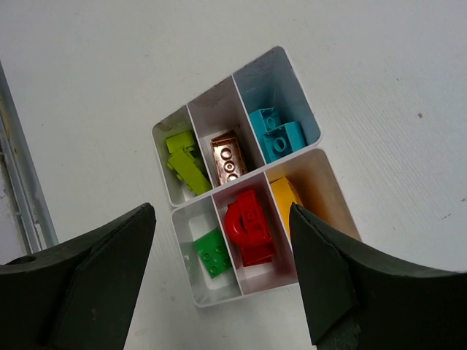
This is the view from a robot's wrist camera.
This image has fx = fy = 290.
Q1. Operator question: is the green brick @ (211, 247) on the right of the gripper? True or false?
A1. false

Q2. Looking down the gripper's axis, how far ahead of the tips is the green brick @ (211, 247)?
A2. ~60 mm

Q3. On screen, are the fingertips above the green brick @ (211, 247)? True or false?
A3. true

